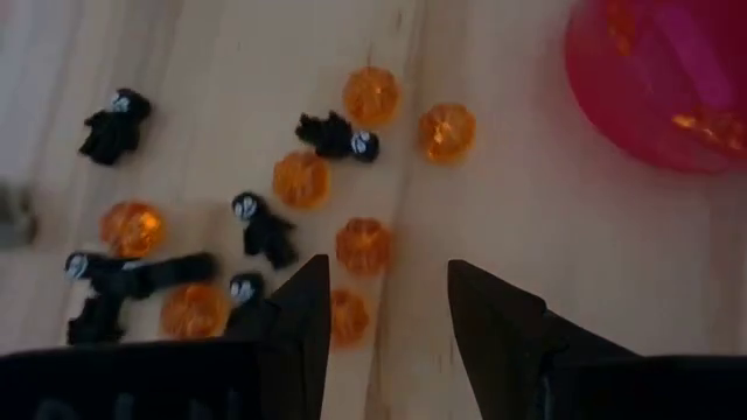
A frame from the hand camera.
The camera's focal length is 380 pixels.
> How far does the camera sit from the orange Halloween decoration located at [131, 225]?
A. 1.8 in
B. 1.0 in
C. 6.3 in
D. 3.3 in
C. 6.3 in
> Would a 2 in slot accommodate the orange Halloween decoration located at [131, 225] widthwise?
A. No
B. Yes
B. Yes
